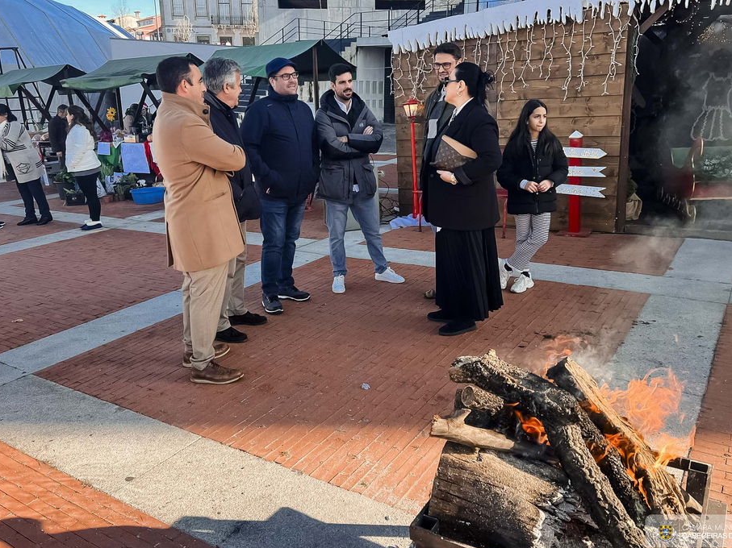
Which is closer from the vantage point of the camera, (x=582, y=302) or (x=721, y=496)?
(x=721, y=496)

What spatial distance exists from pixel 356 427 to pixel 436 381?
777mm

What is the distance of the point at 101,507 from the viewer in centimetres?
289

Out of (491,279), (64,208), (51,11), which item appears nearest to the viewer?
(491,279)

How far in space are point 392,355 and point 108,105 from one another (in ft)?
70.0

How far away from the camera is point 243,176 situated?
4.59m

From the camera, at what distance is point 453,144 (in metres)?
4.34

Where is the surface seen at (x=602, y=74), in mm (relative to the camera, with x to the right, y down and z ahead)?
(3032, -2561, 7546)

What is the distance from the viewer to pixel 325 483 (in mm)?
2999

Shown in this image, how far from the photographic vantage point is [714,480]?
9.44 feet

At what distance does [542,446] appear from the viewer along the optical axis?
214cm

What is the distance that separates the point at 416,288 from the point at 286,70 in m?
2.43

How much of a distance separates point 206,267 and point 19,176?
802 centimetres

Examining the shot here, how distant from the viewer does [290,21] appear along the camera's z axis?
36.3 metres

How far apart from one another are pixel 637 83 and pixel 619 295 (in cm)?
669

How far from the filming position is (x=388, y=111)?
28.6 m

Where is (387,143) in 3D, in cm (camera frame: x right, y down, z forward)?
(84, -501, 2276)

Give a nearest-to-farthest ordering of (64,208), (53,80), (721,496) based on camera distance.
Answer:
(721,496) → (64,208) → (53,80)

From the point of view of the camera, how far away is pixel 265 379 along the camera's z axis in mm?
4173

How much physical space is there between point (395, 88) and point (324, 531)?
8063mm

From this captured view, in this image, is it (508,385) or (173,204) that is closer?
(508,385)

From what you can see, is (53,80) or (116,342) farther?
(53,80)

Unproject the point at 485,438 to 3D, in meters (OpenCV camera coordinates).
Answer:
(0.42, 0.58, 2.08)
